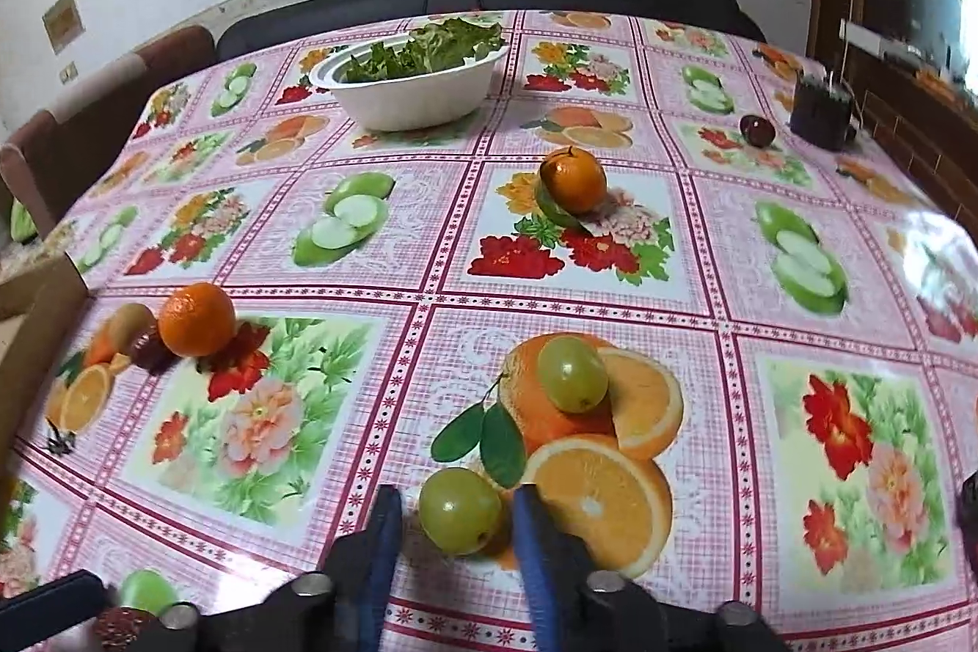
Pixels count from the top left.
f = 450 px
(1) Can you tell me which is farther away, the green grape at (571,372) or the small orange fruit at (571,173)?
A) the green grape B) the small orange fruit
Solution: B)
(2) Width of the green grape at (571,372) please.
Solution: 2.0 centimetres
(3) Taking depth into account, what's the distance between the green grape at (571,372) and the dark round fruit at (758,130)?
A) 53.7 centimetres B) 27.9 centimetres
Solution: B)
